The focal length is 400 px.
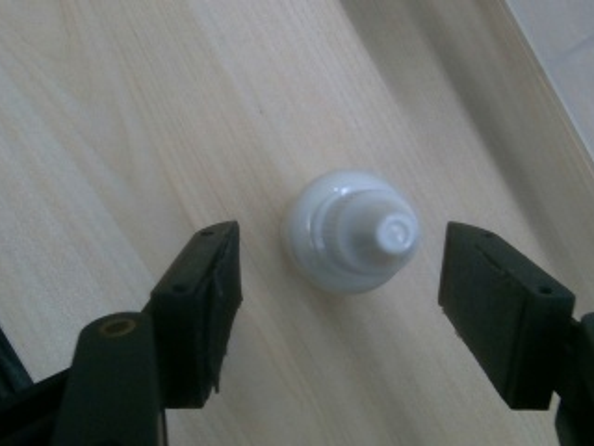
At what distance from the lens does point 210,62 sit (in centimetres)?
14.2

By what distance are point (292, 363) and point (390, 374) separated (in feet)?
0.120

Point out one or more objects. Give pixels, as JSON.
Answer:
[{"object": "small white bottle", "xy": [355, 231]}]

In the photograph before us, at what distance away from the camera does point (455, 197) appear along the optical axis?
0.149 metres

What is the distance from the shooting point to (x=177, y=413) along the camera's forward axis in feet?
0.458

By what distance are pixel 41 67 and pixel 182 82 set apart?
4.7 cm

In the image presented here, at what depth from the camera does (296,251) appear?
0.136 metres

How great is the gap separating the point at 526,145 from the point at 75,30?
0.552ft

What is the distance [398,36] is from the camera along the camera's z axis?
148mm

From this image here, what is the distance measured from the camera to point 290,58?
144 millimetres

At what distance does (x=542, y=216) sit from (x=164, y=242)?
0.141m

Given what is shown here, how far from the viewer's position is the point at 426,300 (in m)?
0.148

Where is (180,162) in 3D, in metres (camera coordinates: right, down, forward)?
(-0.040, -0.021, 0.141)

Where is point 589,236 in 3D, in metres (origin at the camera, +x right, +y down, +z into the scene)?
(0.114, 0.005, 0.154)

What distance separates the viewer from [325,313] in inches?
5.71
